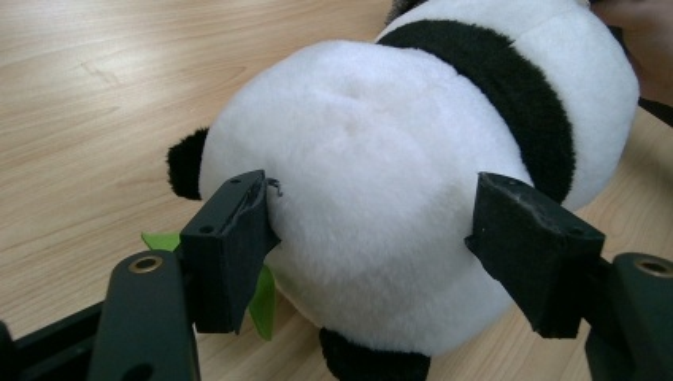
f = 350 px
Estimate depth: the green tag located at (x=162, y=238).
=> 6.6 in.
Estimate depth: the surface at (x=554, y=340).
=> 7.9 in.
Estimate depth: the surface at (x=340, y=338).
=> 5.0 in.
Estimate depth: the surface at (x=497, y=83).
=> 5.2 in.
